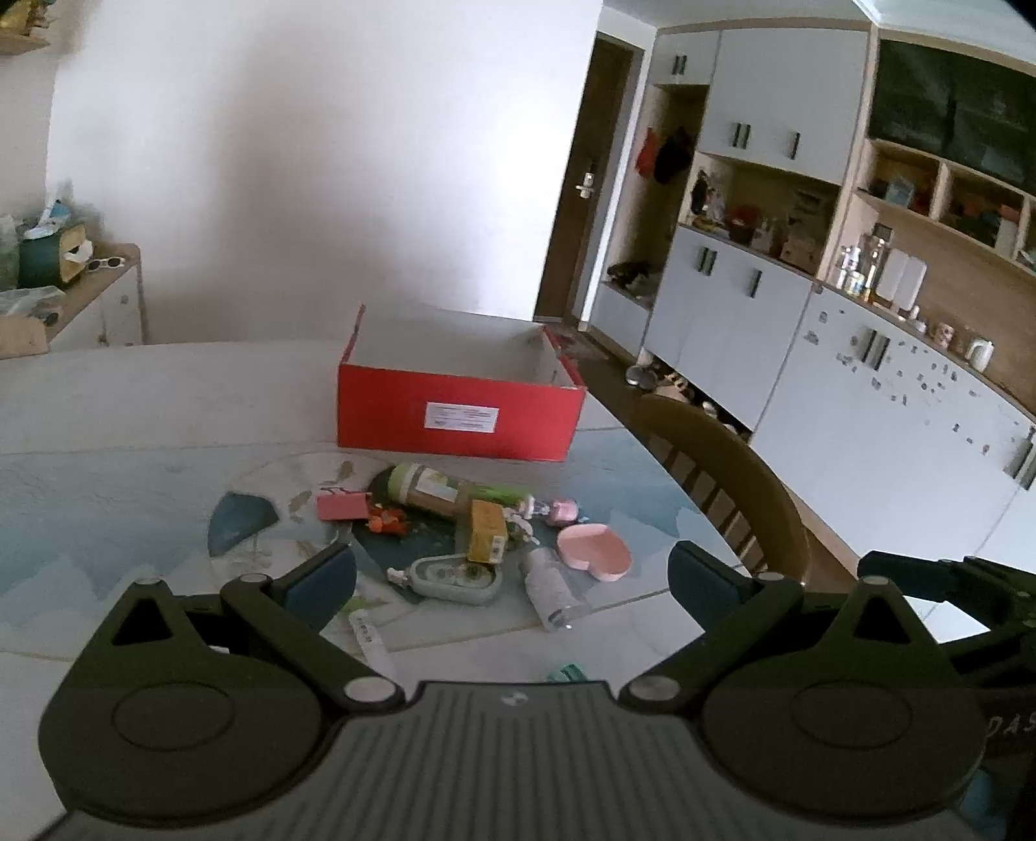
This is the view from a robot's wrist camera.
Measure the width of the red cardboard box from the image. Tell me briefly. My estimate is 26.6 centimeters.
